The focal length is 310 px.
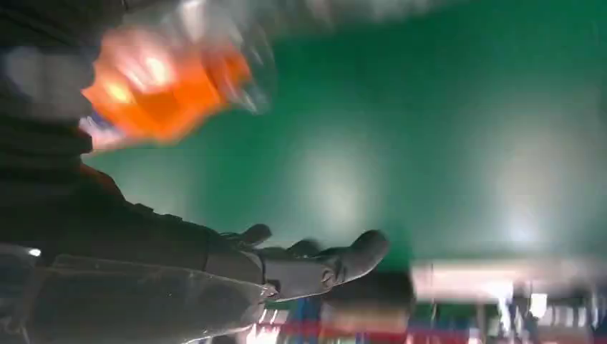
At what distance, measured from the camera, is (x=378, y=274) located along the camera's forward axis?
74.8cm
